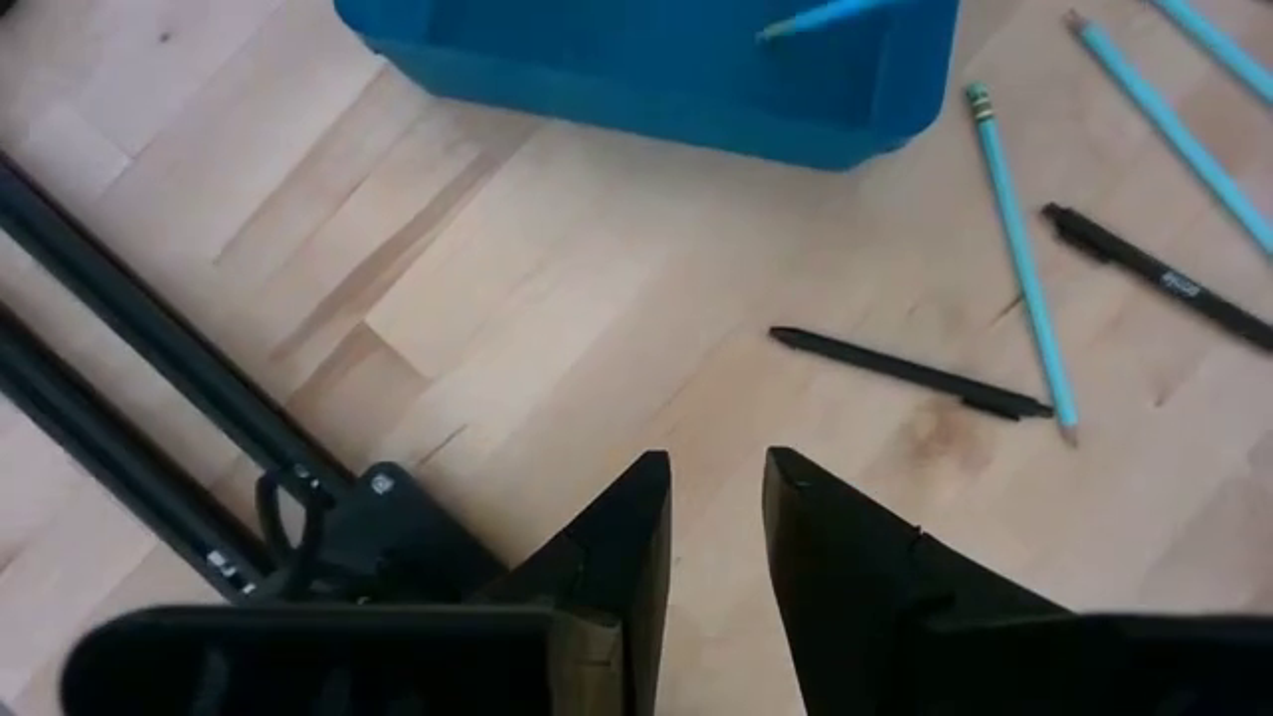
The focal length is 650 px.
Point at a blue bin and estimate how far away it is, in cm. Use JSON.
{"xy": [651, 68], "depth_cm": 32.8}
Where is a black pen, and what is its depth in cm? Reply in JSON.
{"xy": [987, 398], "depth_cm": 31.6}
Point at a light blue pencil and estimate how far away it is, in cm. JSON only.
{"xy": [979, 96], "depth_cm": 32.5}
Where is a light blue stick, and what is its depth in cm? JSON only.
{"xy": [1218, 42], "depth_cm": 32.9}
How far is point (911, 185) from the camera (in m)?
0.33
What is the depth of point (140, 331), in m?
0.30
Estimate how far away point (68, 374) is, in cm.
31.4
